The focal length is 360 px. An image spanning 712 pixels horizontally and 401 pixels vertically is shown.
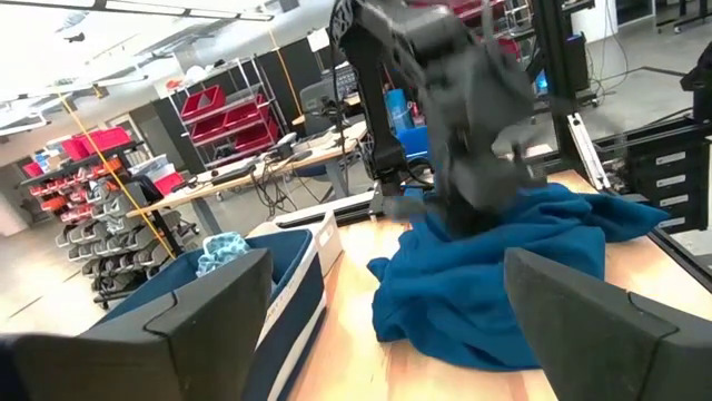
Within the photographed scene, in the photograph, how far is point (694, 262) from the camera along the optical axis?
393 millimetres

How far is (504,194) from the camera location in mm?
345

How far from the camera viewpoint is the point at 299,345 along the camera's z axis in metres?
0.463

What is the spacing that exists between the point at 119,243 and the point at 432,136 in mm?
3014

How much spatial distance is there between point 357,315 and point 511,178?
0.969ft

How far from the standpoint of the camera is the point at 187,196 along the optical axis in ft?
7.699

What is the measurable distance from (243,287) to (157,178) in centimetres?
290.1

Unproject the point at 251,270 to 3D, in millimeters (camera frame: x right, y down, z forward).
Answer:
(-26, 16, 89)

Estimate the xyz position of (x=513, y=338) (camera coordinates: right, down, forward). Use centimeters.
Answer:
(15.2, 13.1, 35.2)

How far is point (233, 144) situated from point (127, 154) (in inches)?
82.83

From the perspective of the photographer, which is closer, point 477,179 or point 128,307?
point 477,179

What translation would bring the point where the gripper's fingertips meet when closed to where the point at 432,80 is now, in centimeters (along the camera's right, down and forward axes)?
(5.9, -13.6, 23.0)

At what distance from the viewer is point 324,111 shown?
2.483m

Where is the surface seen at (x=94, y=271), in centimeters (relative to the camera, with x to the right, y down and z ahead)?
(-213.2, 53.8, 287.0)

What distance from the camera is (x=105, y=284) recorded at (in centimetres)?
287.3

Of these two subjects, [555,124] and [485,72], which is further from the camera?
[555,124]

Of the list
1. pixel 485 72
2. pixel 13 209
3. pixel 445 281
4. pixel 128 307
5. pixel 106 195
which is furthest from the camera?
pixel 13 209

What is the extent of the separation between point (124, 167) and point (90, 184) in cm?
27.3

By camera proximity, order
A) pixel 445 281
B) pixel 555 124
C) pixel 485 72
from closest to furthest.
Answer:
pixel 485 72, pixel 445 281, pixel 555 124

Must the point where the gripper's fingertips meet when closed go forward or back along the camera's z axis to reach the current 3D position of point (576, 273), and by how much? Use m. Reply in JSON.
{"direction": "back", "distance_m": 0.024}

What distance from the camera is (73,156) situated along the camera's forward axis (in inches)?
98.40

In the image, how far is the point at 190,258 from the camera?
0.617 metres

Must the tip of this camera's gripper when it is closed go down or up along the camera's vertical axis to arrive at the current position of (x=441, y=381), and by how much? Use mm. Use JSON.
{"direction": "down", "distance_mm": 165}

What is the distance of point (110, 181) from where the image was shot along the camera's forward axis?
2.564m

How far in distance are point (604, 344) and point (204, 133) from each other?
5.278 meters

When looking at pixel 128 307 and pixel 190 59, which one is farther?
pixel 190 59

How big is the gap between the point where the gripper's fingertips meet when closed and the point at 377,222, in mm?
682
